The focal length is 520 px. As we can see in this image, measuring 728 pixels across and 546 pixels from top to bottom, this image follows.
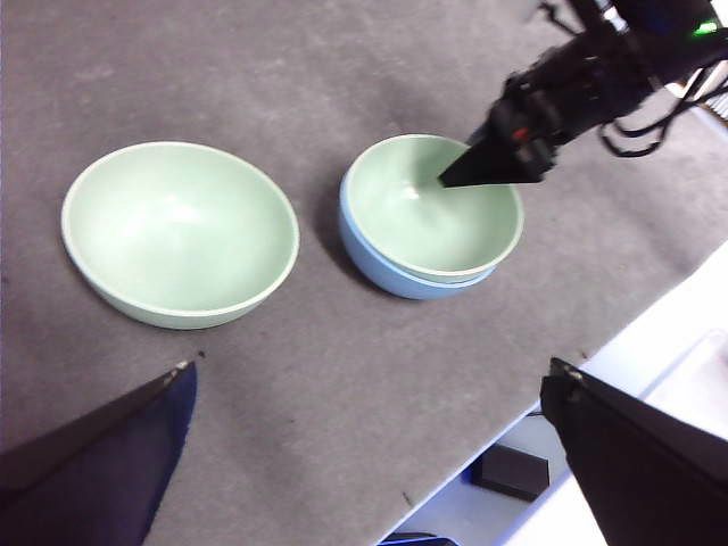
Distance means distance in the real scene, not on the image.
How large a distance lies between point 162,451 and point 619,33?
0.362 m

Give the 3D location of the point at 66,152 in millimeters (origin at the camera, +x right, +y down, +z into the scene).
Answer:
(-228, -90, 388)

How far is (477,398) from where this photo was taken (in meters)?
0.395

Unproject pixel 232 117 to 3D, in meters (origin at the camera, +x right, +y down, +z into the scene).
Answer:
(-0.127, -0.142, 0.471)

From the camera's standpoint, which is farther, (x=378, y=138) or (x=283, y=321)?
(x=378, y=138)

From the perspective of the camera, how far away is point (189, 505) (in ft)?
0.941

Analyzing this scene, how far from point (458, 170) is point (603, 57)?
0.126 meters

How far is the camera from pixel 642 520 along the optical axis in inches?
3.75

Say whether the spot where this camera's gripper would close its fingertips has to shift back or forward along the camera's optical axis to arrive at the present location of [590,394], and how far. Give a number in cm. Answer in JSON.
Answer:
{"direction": "back", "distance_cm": 2.2}

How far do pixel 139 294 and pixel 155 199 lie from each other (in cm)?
7.1

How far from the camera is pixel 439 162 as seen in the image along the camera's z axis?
45.2cm

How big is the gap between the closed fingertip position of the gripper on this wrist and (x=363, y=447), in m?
0.226

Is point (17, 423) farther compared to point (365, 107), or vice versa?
point (365, 107)

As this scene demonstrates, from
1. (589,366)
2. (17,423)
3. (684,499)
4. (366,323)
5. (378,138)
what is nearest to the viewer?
(684,499)

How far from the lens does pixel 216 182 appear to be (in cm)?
37.8

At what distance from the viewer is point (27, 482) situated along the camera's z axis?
0.252ft

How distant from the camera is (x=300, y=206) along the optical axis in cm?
44.3

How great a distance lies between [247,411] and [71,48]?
35.7cm

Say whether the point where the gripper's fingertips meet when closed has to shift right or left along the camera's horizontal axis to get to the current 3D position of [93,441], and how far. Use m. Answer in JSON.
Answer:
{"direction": "left", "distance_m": 0.048}

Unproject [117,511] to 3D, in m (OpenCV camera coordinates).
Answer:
(-0.048, 0.044, 0.097)

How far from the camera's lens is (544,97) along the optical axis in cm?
36.5

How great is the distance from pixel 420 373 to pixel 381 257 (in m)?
0.094

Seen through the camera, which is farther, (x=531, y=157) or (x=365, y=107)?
(x=365, y=107)

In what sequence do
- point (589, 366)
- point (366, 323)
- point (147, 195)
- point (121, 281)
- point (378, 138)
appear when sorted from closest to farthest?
1. point (121, 281)
2. point (147, 195)
3. point (366, 323)
4. point (589, 366)
5. point (378, 138)

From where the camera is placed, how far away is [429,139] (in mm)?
437

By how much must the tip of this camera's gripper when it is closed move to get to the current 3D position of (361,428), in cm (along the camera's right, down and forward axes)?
(-0.7, 7.7, 21.5)

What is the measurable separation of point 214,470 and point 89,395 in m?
0.084
